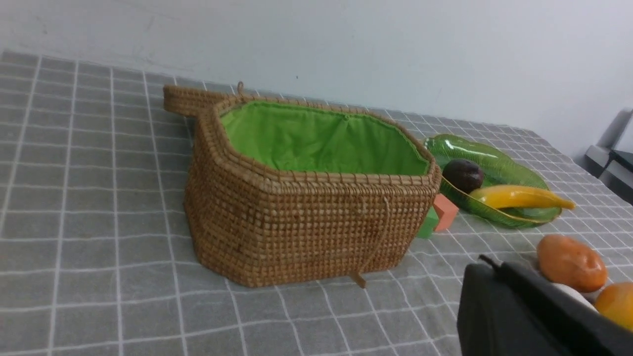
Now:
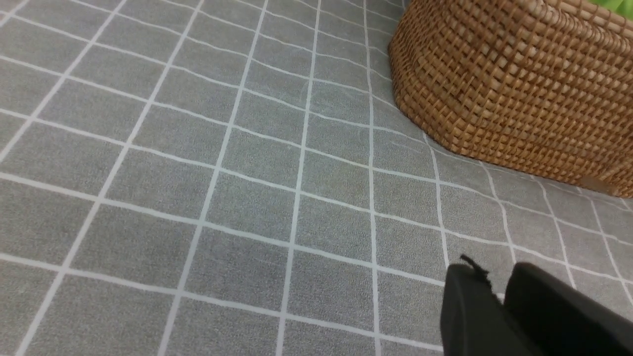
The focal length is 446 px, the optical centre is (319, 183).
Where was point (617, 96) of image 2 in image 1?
[346, 217]
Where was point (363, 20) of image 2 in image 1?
[158, 183]
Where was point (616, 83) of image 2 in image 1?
[340, 211]
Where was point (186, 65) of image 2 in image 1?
out of view
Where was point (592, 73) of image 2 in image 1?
[321, 211]
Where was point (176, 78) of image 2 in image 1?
out of view
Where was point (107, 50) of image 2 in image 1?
out of view
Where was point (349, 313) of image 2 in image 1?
out of view
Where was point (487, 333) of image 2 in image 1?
on the gripper
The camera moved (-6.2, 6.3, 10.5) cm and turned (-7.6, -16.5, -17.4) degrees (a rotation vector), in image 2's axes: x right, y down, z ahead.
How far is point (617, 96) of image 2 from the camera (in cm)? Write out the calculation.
Match in image 1: (346, 217)
Lens distortion: small
Corrected for the turn = (346, 217) rotated by (7.6, 16.5, 17.4) degrees = (476, 186)
Disparity in x = 476 − 617 = -141 px
Pixels from centre = 476 − 319 = 157 px
Depth = (focal length × move right − pixels from centre × move ahead) / disparity = (446 × (-6.2) − 157 × 10.5) / (-141) = (-2765.2 − 1648.5) / (-141) = -4413.7 / (-141) = 31.3 cm
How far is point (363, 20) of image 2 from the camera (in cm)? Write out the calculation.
Match in image 1: (158, 183)
Lens distortion: small
Corrected for the turn = (158, 183) rotated by (7.6, 16.5, 17.4) degrees = (306, 98)
Disparity in y = 98 − 20 = 78 px
Pixels from centre = 98 − 183 = -85 px
Depth = (focal length × move down − pixels from centre × move ahead) / disparity = (446 × 6.3 − (-85) × 10.5) / 78 = (2809.8 − (-892.5)) / 78 = 3702.3 / 78 = 47.5 cm
